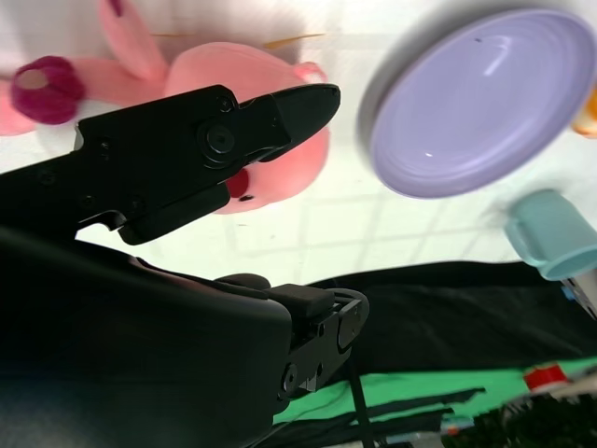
Q1. How far into the scene is the doll @ column 233, row 71, counting from the camera? Answer in inches.
A1. 8.7 in.

Q2. Measure the straight-line distance from the doll @ column 233, row 71 to the plate @ column 475, row 103. Answer in inches.
A2. 8.9 in.

Q3. Taking depth into account, what's the distance between the spot at pixel column 252, row 199 and the spot at pixel column 490, row 160? Answer in inches.
A3. 10.7 in.

